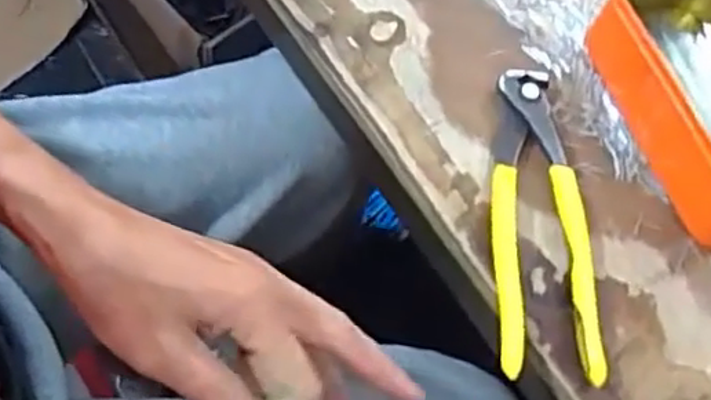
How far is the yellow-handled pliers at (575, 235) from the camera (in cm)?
42.8
